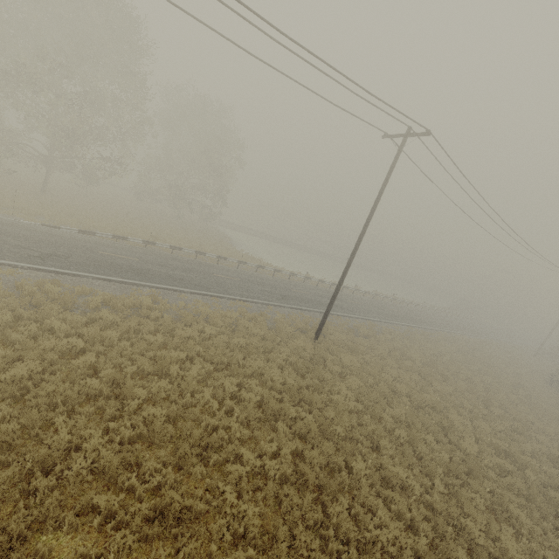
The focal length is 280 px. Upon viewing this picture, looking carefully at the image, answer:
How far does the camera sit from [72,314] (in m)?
10.5

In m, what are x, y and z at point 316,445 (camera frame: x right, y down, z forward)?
(1.20, 5.39, 9.05)

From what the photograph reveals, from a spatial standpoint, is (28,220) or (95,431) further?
(28,220)

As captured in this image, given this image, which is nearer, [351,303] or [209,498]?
[209,498]

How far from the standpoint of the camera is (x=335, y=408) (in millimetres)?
10805

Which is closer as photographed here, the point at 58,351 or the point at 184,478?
the point at 184,478

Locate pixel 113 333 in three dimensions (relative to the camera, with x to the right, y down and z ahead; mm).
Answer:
(-5885, 1910, 9938)

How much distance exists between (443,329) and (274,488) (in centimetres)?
3377

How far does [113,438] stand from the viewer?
264 inches

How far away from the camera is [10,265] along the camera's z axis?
12.2 meters

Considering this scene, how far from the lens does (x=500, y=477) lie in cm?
1081

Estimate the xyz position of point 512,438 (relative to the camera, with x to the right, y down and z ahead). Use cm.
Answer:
(1169, 800, 1403)

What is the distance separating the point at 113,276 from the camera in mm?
14750

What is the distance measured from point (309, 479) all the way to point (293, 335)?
9237 millimetres

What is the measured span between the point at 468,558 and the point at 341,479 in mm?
3621

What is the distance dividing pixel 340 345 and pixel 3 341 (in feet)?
50.5

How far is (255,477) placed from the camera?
23.8 ft

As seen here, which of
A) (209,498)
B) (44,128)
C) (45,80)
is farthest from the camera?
(44,128)

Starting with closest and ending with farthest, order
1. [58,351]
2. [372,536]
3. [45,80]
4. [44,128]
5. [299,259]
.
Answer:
[372,536]
[58,351]
[45,80]
[44,128]
[299,259]

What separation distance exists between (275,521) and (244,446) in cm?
209

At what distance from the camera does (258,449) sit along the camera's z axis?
7734mm

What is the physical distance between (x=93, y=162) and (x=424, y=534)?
3335 cm

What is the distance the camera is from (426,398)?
542 inches
